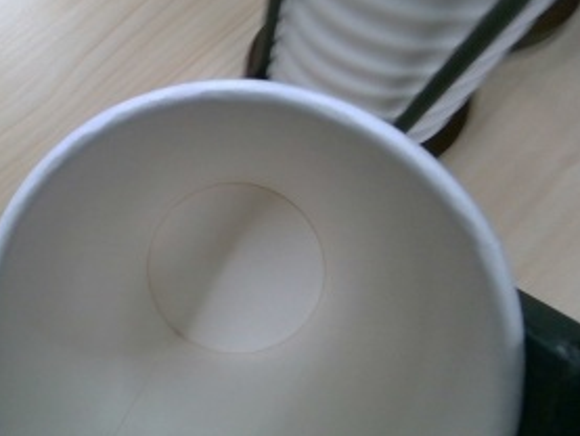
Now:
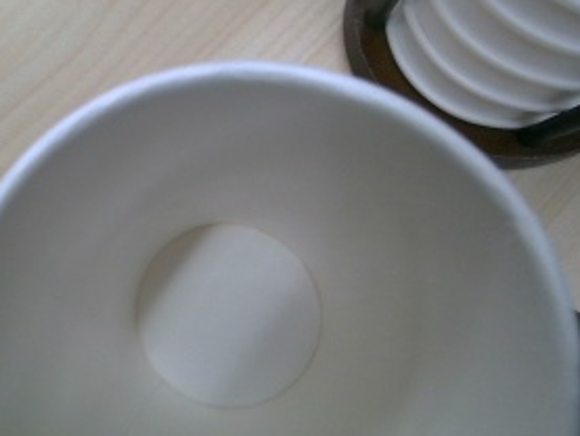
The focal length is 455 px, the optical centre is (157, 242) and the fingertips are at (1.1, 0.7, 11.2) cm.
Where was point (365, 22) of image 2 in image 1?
[262, 60]
